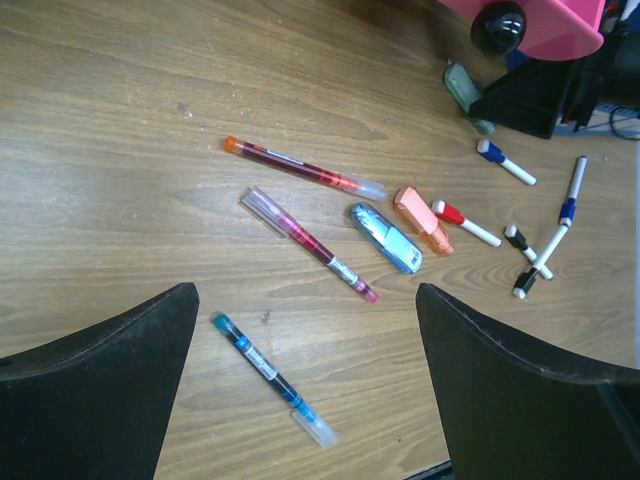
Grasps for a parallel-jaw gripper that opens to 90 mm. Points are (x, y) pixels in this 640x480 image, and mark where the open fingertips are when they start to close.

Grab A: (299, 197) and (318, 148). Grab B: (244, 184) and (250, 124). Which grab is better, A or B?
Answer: A

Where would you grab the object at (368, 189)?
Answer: [[309, 193], [315, 155]]

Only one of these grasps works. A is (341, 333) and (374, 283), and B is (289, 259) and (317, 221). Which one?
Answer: B

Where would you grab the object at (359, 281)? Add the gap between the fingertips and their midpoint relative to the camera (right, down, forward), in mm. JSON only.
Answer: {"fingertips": [[306, 267], [327, 235]], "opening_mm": 32, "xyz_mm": [-4, 5, 308]}

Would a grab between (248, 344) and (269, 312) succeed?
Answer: No

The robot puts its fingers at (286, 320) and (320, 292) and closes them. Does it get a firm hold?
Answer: No

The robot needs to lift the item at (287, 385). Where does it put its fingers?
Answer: [[264, 401], [294, 368]]

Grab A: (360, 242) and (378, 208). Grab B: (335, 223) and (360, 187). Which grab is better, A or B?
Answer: A

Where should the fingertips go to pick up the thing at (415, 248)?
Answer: [[369, 253], [389, 216]]

